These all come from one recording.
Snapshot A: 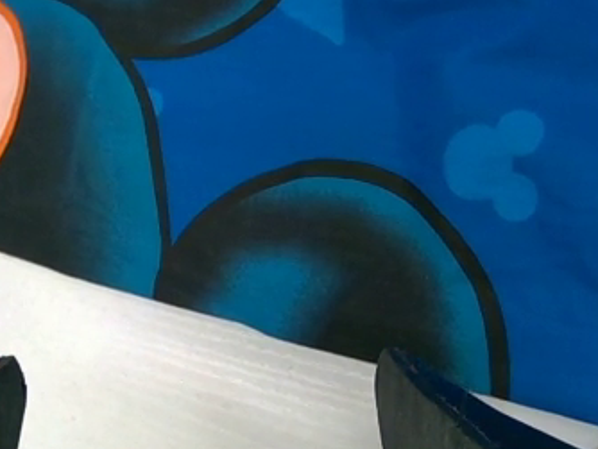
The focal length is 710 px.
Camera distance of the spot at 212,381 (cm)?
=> Roughly 27.9 cm
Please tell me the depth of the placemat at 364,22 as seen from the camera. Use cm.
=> Roughly 27.2 cm
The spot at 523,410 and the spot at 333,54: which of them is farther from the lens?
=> The spot at 333,54
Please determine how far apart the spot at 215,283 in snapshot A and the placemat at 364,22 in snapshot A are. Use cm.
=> Roughly 11.4 cm
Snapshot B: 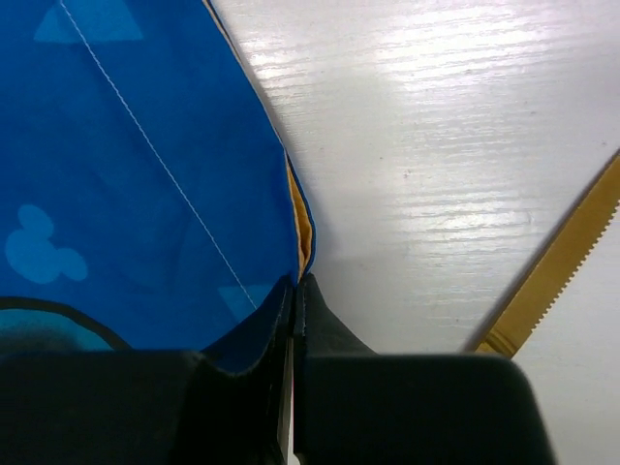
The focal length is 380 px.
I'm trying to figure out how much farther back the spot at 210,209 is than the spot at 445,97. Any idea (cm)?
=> Roughly 2.1 cm
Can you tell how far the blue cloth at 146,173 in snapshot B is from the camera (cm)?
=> Roughly 14.5 cm
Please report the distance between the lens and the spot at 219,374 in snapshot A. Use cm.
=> Roughly 27.9 cm
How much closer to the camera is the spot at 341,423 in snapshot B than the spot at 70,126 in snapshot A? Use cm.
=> 29.2 cm
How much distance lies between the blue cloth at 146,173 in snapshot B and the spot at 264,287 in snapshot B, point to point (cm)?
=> Roughly 6.4 cm
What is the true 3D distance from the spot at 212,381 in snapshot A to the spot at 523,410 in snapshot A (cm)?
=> Roughly 11.7 cm
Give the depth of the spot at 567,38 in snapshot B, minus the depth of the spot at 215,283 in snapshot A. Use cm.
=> -16.4 cm
